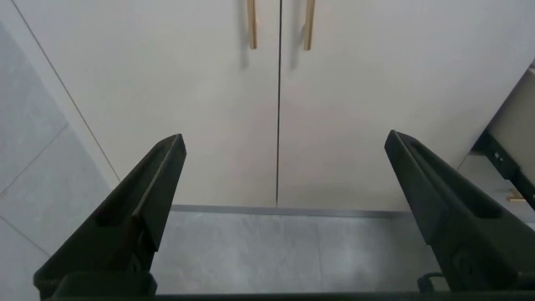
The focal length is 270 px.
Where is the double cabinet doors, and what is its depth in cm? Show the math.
Pixel: (359, 109)
Edge pixels: (76, 105), (500, 105)
Span in pixels = 500 - 76 = 424 px
True span ≈ 78.5 cm
Depth = focal length × true span / span in pixels = 270 × 78.5 / 424 = 50.0 cm
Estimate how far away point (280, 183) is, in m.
0.644
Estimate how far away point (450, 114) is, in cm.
49.7
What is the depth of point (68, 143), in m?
0.559
